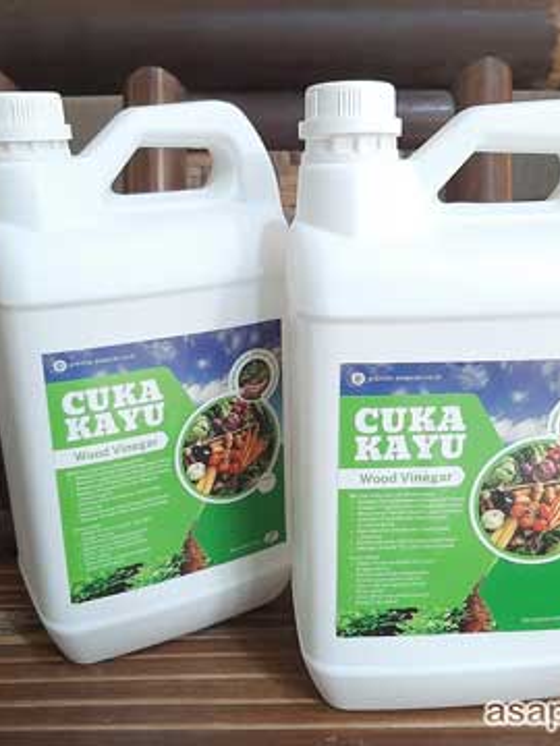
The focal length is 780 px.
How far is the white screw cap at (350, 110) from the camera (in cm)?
37.4
